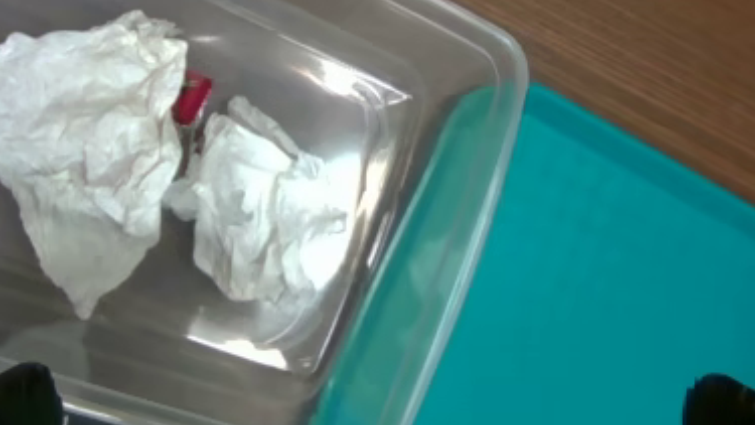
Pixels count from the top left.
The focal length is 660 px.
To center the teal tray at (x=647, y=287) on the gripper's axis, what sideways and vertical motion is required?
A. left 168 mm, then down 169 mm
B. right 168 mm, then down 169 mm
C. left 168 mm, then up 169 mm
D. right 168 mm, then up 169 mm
B.
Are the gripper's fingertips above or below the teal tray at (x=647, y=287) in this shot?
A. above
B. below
B.
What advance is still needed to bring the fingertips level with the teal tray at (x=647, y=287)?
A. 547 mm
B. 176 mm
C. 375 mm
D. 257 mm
D.
